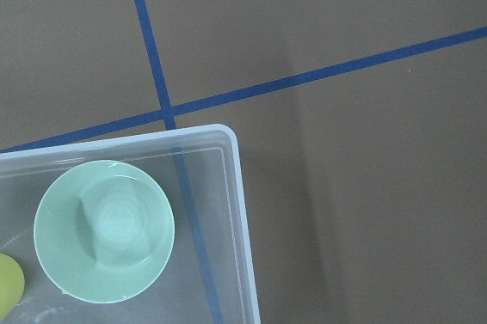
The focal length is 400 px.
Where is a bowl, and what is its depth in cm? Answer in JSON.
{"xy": [105, 229], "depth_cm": 38.2}
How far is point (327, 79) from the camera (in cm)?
39.0
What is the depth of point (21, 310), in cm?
38.0
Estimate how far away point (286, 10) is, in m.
0.395
